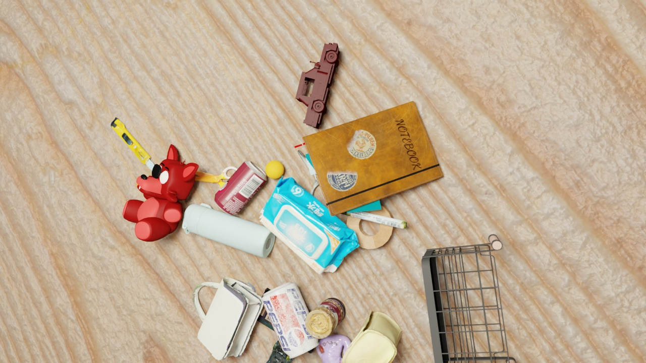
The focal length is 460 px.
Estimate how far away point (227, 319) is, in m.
0.983
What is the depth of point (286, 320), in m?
0.981
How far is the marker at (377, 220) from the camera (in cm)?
91.1
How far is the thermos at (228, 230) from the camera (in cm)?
100.9
